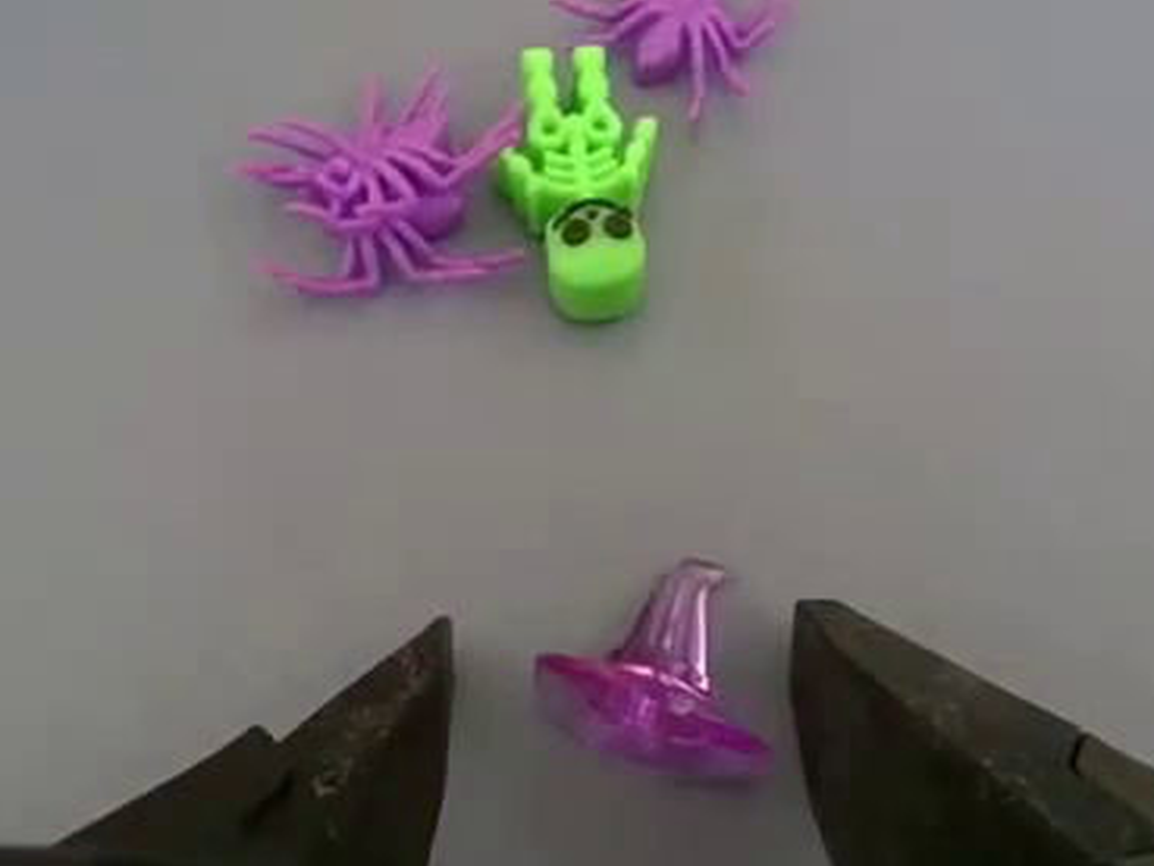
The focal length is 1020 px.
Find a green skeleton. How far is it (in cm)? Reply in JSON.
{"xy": [572, 189], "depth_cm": 11.7}
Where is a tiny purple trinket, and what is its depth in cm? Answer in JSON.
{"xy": [628, 701], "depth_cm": 10.2}
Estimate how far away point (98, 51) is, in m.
0.135
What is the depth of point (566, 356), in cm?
12.1
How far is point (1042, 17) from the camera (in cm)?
14.0
